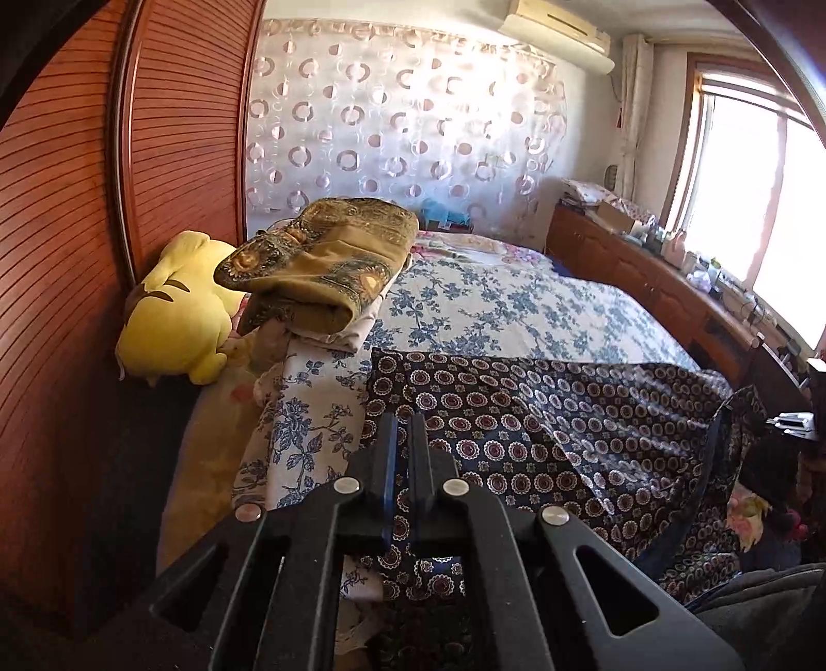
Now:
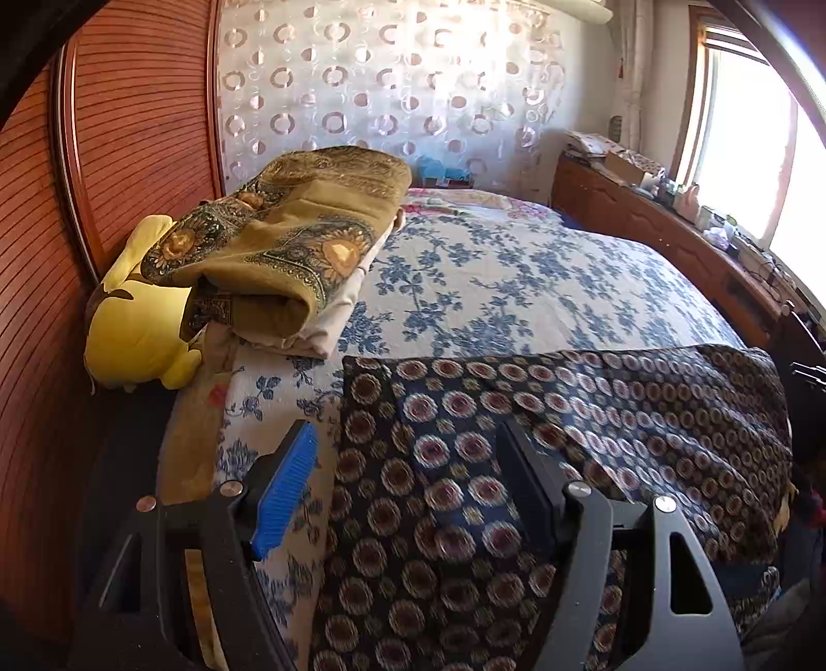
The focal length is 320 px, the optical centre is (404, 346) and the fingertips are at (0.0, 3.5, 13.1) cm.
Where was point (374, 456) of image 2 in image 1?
[391, 402]
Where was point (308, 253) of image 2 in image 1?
[351, 280]
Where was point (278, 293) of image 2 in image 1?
[331, 303]
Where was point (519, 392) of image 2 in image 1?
[483, 375]
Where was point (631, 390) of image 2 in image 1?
[572, 386]
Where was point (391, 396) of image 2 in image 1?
[402, 369]
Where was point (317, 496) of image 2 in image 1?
[349, 432]
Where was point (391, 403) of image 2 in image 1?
[402, 373]
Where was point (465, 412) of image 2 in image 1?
[447, 382]
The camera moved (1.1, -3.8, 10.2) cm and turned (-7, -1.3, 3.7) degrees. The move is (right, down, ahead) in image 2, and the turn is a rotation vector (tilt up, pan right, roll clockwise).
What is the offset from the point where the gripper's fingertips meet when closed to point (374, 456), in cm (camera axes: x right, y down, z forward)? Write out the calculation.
Match in image 1: (391, 402)
Lens distortion: small
With the camera's turn undone = (391, 402) rotated by (7, 1.3, -3.7) degrees = (401, 363)
Disparity in y = 363 - 456 = -93 px
Pixels from centre = 363 - 346 = 17 px
Depth = (focal length * move down - pixels from centre * move ahead) / disparity = (320 * (-3.8) - 17 * 10.2) / (-93) = (-1216 - 173.4) / (-93) = -1389.4 / (-93) = 14.9 cm
Right of the camera: about -1.4 cm
Down from the camera: about 5.4 cm
From the fingertips = (right, down, depth) - fingertips = (-1.4, 5.4, 14.9) - (0.0, 3.5, 13.1) = (-1.4, 1.9, 1.8) cm
Would closing now pinch that exact spot? no
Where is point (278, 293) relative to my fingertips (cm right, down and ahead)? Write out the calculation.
Match in image 1: (331, 303)
Lens distortion: too large to triangulate
Depth: about 17.0 cm
Right of the camera: about -7.1 cm
Down from the camera: about -3.0 cm
From the fingertips = (right, down, depth) - fingertips = (-7.1, -3.0, 17.0) - (0.0, 3.5, 13.1) = (-7.1, -6.5, 3.9) cm
Would closing now pinch that exact spot? no
